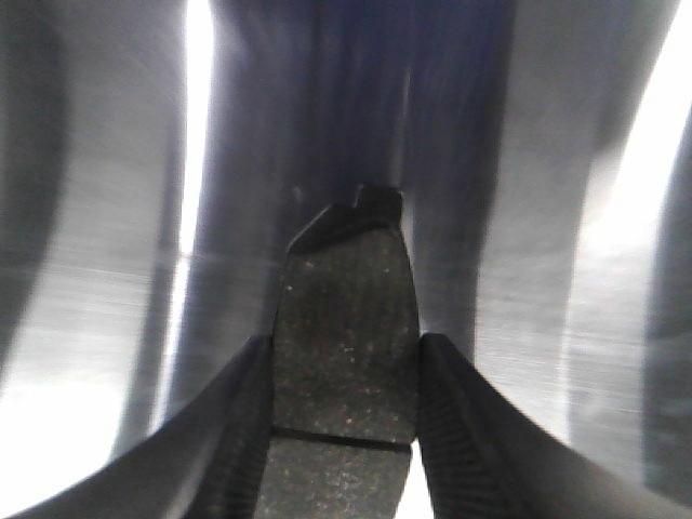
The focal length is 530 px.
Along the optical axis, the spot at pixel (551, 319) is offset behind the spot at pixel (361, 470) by six centimetres.
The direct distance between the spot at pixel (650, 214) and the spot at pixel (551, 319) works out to four centimetres.
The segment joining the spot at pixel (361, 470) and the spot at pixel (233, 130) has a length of ten centimetres.
